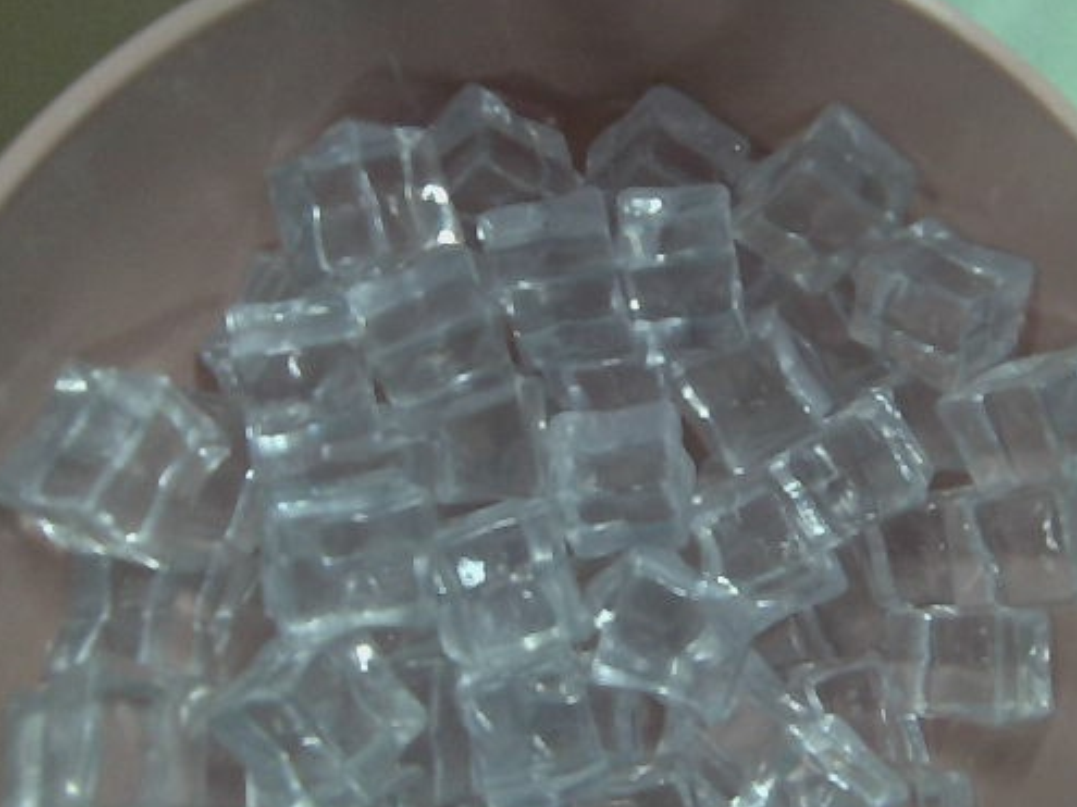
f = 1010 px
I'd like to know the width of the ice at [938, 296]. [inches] 1.3 in
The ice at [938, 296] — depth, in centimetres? 18.0 cm
